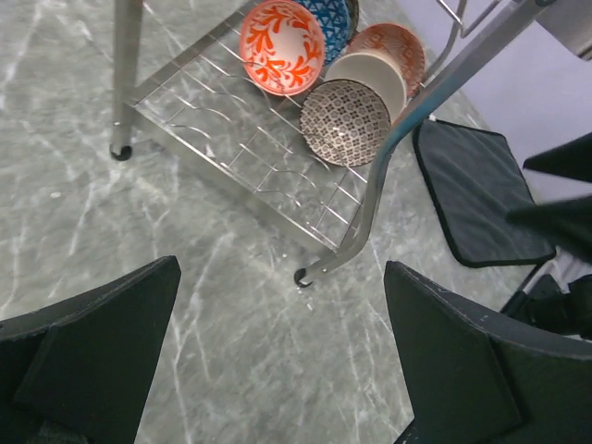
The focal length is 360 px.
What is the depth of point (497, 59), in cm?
72.9
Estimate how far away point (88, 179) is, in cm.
38.8
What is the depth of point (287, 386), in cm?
39.3
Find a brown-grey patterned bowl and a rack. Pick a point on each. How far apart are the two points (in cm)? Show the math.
Brown-grey patterned bowl: pixel (344, 116), depth ≈ 46.8 cm
Rack: pixel (200, 106), depth ≈ 48.2 cm
Difference in the image plane ≈ 19.1 cm
Depth difference = 48.2 − 46.8 = 1.4 cm
Distance = √(difference in the image plane² + depth difference²) = √(19.1² + 1.4²) = 19.2 cm
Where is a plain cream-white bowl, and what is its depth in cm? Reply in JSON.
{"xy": [366, 67], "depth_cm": 46.3}
